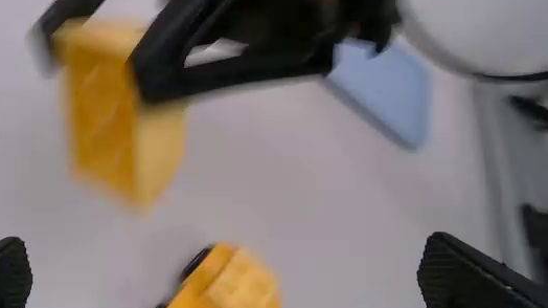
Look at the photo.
Prompt: move needed by the fingertips to reach the small yellow block near (128, 143), gripper frame
A. 0.028 metres to the left, 0.013 metres up and 0.030 metres forward
B. 0.028 metres to the right, 0.013 metres up and 0.030 metres forward
Response: A

